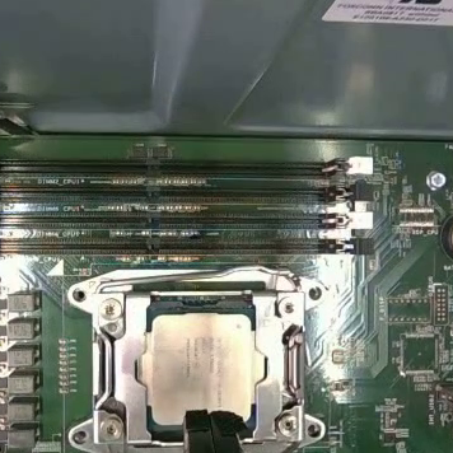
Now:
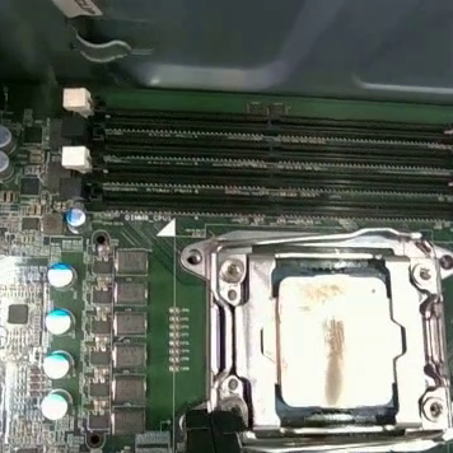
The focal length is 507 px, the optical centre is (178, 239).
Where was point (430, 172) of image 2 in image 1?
[304, 210]
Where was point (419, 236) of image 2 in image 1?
[288, 271]
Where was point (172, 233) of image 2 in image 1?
[60, 273]
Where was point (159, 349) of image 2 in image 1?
[51, 374]
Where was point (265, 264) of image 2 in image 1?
[141, 302]
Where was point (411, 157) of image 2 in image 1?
[288, 194]
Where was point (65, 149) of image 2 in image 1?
out of view
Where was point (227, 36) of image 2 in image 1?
[92, 101]
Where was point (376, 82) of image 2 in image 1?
[252, 126]
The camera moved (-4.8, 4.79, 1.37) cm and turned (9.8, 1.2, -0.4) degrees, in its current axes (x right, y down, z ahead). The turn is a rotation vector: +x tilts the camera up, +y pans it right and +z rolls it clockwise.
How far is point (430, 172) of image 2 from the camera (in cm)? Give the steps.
In image 1: (304, 210)
Lens distortion: small
With the camera's turn undone = (304, 210) rotated by (-9.8, -1.2, 0.4) degrees = (293, 298)
Shift in x = 293 - 430 = -137 px
Pixels from centre = 293 - 178 = 115 px
Depth = (focal length · move right - pixels from centre · move ahead) / shift = (507 · (-4.8) - 115 · 1.37) / (-137) = (-2433.6 - 157.55) / (-137) = -2591.15 / (-137) = 18.9 cm
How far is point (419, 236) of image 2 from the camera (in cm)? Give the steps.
In image 1: (288, 271)
Lens distortion: small
With the camera's turn undone = (288, 271) rotated by (-9.8, -1.2, 0.4) degrees = (279, 360)
Shift in x = 279 - 419 = -140 px
Pixels from centre = 279 - 178 = 101 px
Depth = (focal length · move right - pixels from centre · move ahead) / shift = (507 · (-4.8) - 101 · 1.37) / (-140) = (-2433.6 - 138.37) / (-140) = -2571.97 / (-140) = 18.4 cm
